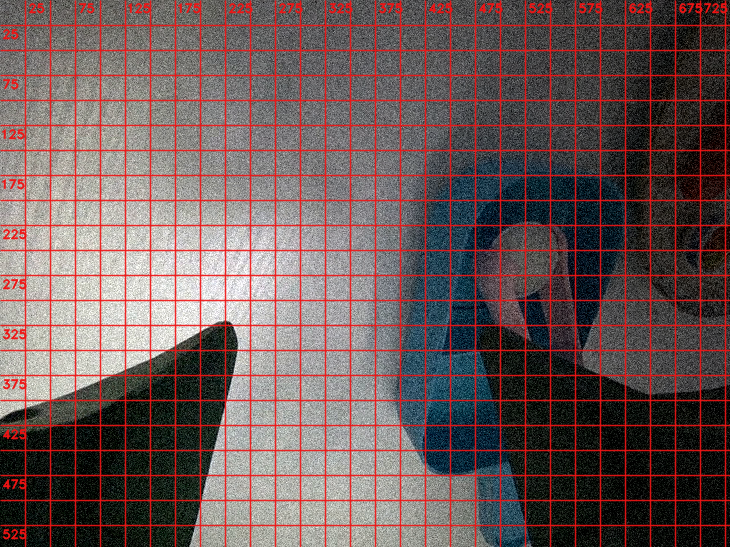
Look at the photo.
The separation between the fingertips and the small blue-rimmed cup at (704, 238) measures 26.1cm.
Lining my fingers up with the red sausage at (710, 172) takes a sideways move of 20.6cm right.
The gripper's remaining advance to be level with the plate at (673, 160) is 15.2cm.
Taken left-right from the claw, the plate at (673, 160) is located 19.1cm right.
